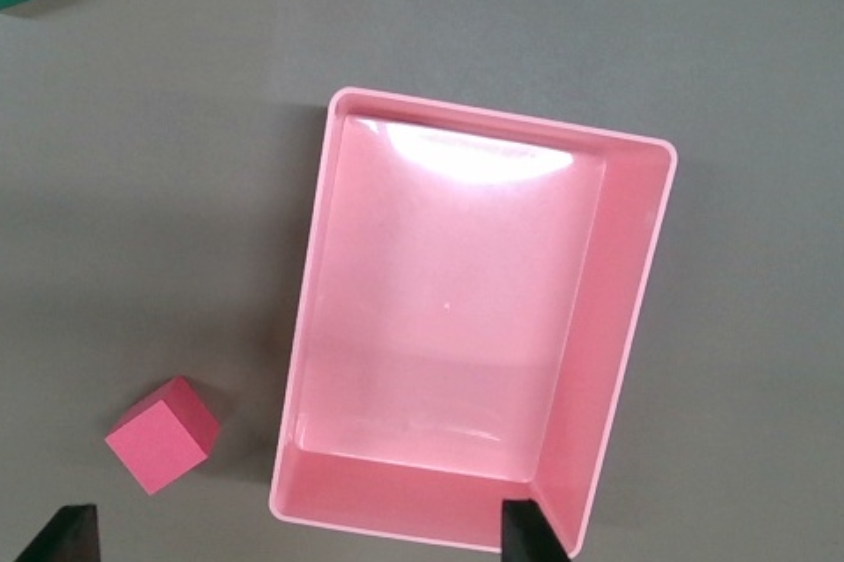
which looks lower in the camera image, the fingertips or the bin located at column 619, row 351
The fingertips
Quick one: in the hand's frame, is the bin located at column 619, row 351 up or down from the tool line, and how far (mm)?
41 mm down
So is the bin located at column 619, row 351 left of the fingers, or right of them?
Right
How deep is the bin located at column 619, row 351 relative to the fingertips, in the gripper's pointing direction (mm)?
327 mm
